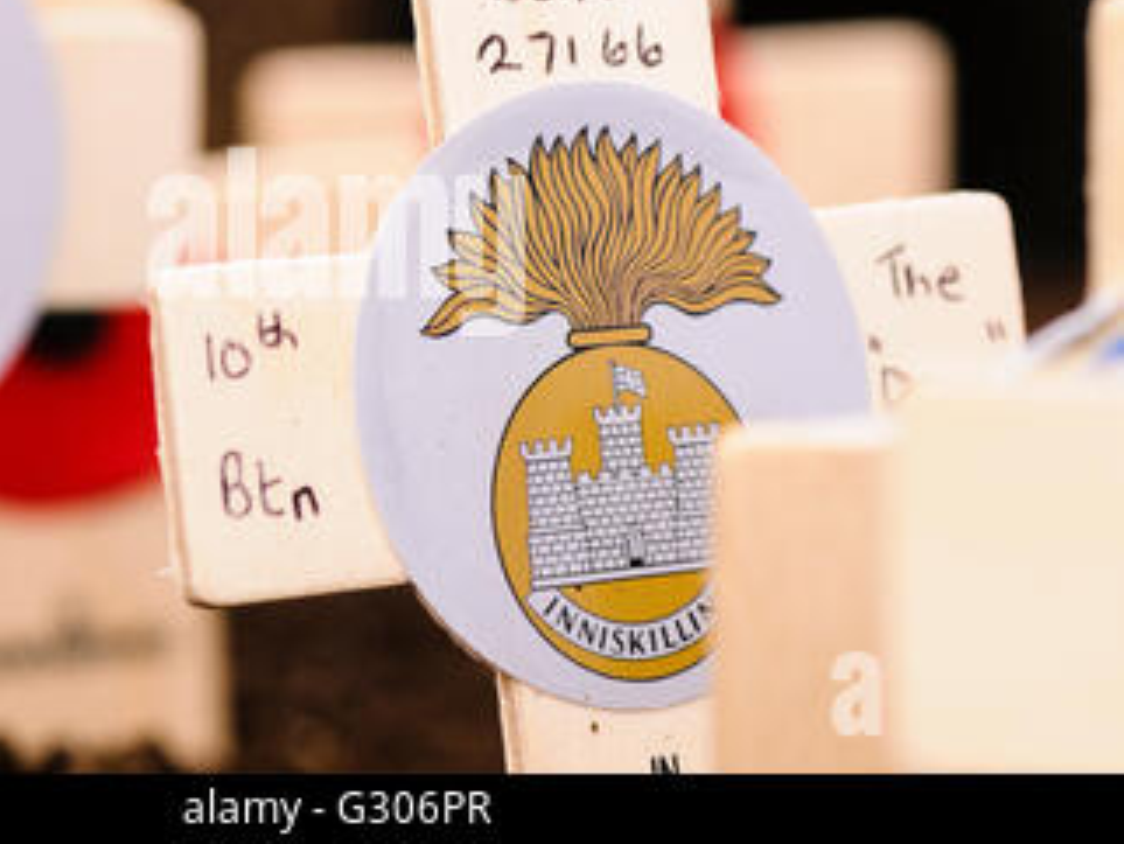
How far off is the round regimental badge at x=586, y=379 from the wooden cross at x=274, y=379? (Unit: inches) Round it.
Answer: approx. 1 in
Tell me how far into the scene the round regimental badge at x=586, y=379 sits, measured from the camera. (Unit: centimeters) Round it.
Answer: approx. 34 cm
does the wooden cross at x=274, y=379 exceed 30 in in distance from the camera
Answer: no
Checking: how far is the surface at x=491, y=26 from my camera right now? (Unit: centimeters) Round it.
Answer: approx. 34 cm
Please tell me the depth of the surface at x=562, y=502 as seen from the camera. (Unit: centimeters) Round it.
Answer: approx. 34 cm
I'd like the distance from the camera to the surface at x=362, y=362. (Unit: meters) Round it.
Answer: approx. 0.33 m
